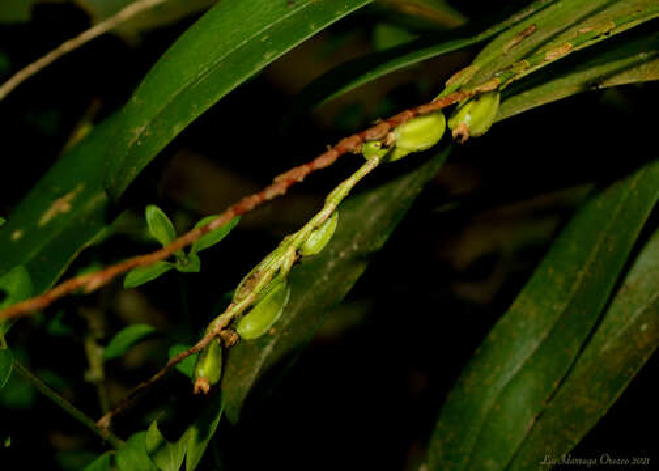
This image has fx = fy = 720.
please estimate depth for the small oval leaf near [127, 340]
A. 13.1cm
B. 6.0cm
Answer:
A. 13.1cm
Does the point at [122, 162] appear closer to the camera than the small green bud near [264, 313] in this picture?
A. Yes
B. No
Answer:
B. No
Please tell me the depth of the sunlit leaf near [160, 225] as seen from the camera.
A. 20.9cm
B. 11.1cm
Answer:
B. 11.1cm
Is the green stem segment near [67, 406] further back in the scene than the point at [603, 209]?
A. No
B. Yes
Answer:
A. No
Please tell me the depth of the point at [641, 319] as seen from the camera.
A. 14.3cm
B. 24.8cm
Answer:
A. 14.3cm
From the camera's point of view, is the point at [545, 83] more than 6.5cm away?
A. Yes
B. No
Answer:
A. Yes
